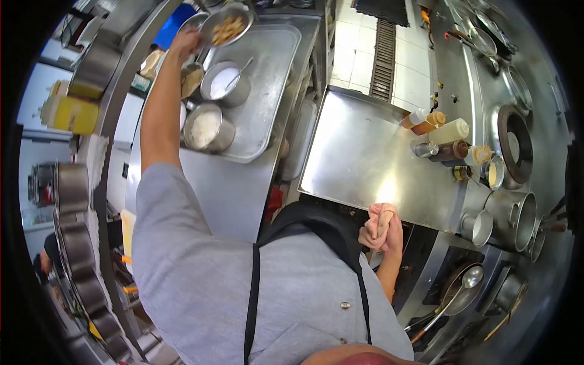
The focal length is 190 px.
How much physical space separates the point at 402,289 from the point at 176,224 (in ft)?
3.226

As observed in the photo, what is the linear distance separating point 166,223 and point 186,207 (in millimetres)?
44

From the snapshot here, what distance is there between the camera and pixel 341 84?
1.334m

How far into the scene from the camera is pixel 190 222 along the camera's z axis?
0.198 m

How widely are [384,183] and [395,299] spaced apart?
615mm

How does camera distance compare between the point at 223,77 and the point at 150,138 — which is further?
the point at 223,77

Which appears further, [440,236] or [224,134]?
[440,236]

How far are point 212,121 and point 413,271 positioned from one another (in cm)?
99.1

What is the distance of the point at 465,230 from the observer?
51.7 cm

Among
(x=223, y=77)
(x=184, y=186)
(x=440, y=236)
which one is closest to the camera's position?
(x=184, y=186)

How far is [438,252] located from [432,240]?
0.073 m

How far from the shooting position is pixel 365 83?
1311mm

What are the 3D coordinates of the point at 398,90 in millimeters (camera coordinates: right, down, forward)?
(904, -849, 1296)

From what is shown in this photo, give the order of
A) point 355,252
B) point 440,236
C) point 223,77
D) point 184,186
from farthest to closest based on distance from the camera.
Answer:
1. point 440,236
2. point 223,77
3. point 355,252
4. point 184,186

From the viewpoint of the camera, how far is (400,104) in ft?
4.221

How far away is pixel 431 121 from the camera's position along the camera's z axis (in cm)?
47.1

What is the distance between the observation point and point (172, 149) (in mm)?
262

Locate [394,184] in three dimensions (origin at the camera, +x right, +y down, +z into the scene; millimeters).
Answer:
(380, -9, 643)

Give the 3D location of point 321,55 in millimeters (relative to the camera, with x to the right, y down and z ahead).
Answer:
(143, -719, 825)

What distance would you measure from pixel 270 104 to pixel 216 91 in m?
0.156

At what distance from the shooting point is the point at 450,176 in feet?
1.977

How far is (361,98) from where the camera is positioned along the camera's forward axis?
623 millimetres
